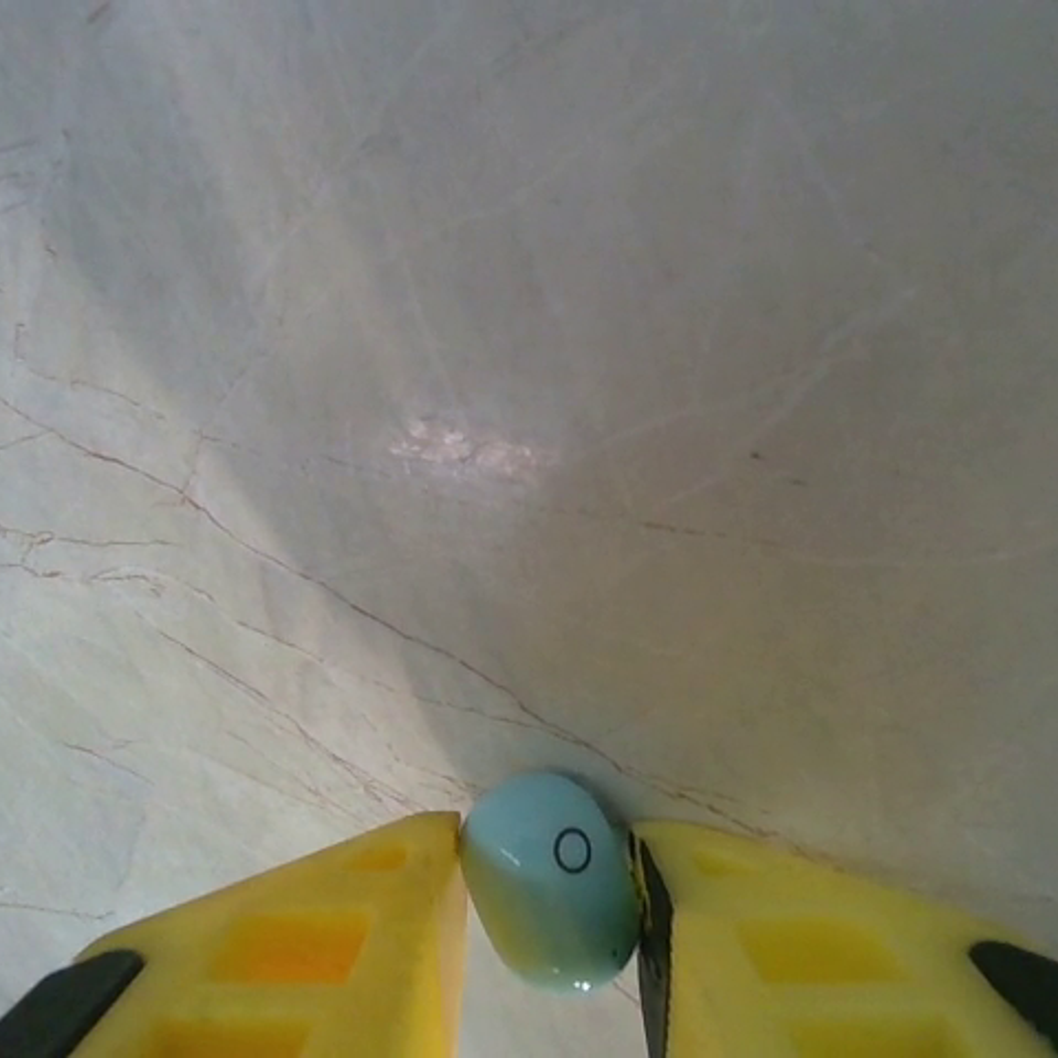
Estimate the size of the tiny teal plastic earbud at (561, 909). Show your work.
True span ≈ 2.2 cm
Edges: (518, 777), (588, 988)
Apparent span = √((588 − 518)² + (988 − 777)²) = 222 px
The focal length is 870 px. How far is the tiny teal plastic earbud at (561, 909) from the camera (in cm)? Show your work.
Distance from the camera = focal length × true span ÷ apparent span = 870 × 2.2 ÷ 222 = 8.6 cm
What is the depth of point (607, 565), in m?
0.076
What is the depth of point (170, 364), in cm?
8.7
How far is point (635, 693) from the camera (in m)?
0.081
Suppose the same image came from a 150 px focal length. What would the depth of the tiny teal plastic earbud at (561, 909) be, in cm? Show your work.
Distance from the camera = focal length × true span ÷ apparent span = 150 × 2.2 ÷ 222 = 1.5 cm
